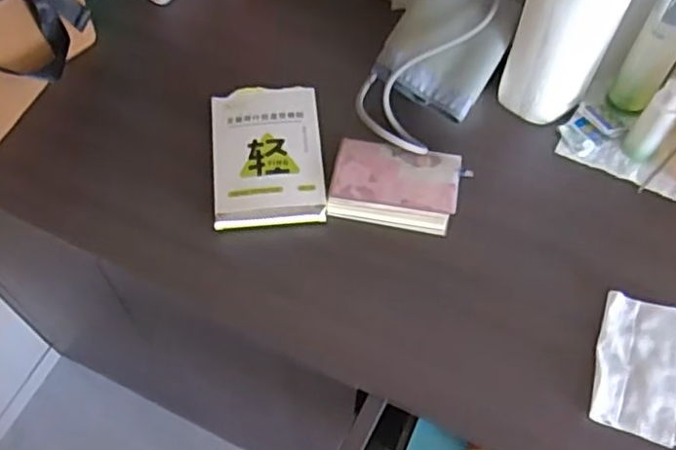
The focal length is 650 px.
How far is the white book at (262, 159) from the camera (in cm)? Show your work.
Opposite edges: (264, 87), (264, 228)
Physical span ≈ 15.5 cm
Span in pixels = 228 − 87 = 141 px
Distance from the camera = focal length × physical span / span in pixels = 650 × 15.5 / 141 = 71.5 cm
